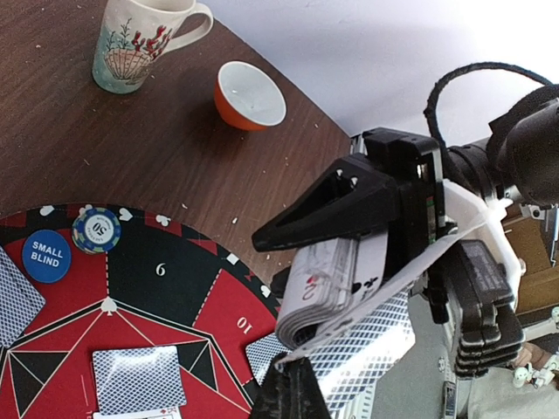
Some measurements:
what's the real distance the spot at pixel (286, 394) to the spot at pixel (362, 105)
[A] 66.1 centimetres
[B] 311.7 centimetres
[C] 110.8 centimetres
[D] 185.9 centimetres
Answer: A
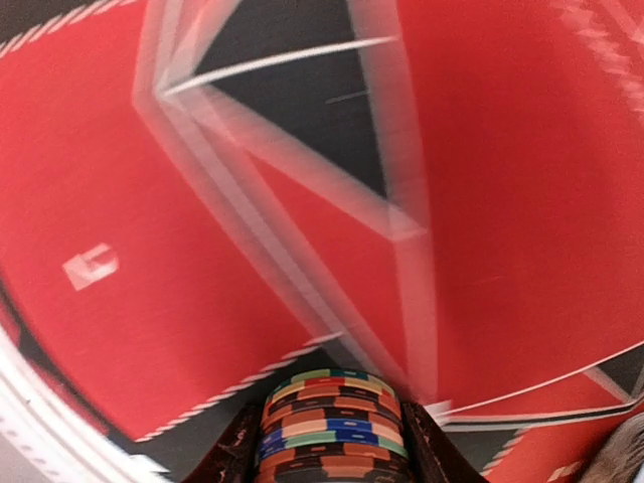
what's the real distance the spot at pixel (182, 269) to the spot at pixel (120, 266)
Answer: 1.7 centimetres.
